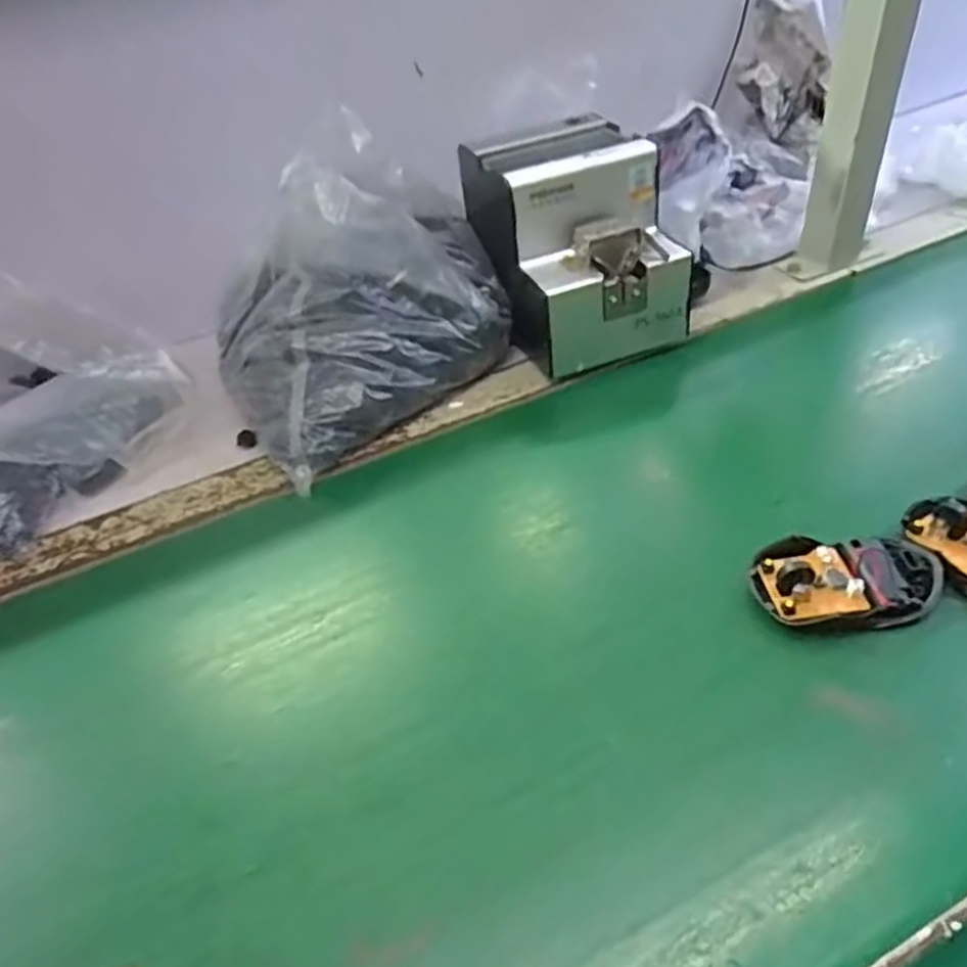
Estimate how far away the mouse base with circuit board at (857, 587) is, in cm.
39.5
